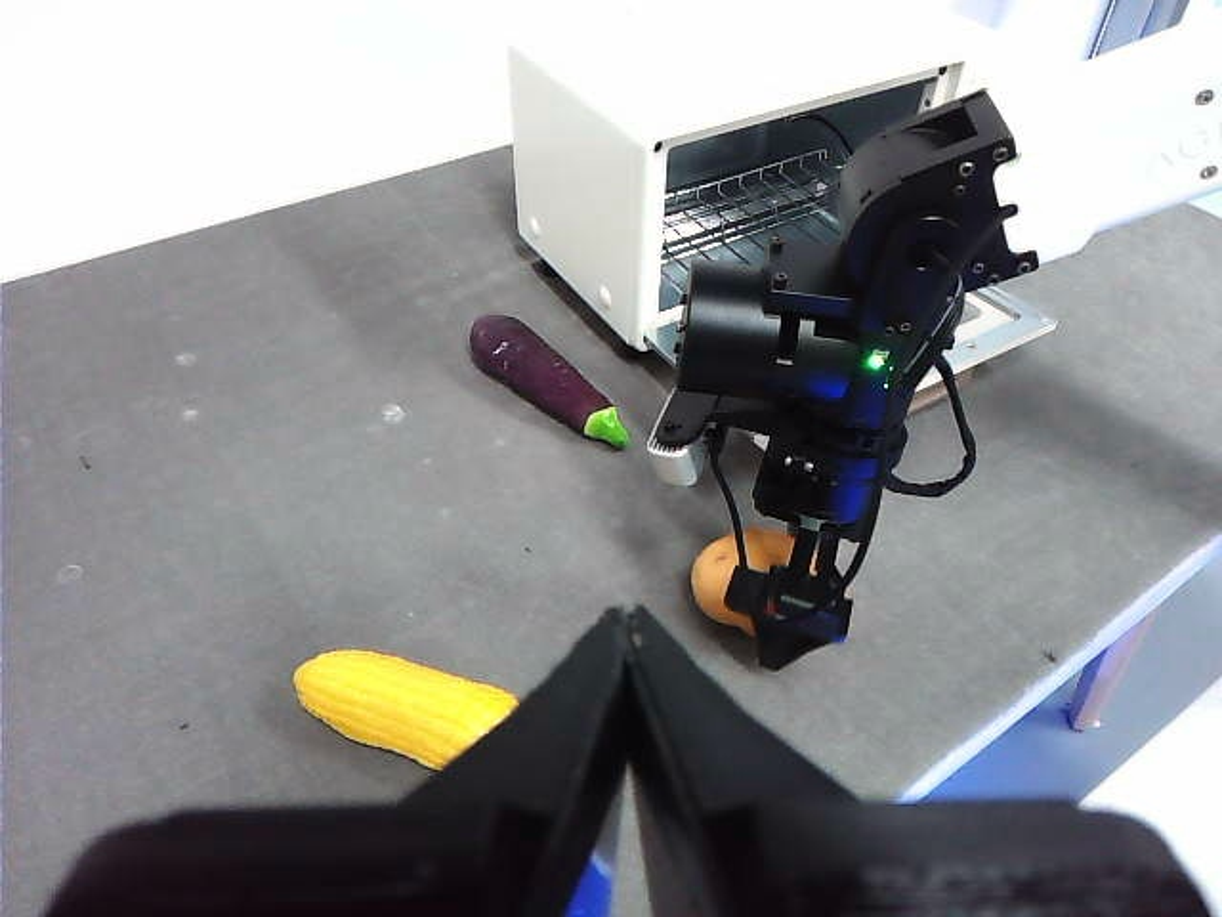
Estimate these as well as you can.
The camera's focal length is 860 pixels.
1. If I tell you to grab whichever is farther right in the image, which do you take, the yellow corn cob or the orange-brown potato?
The orange-brown potato
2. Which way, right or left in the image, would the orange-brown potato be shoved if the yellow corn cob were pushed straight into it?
Right
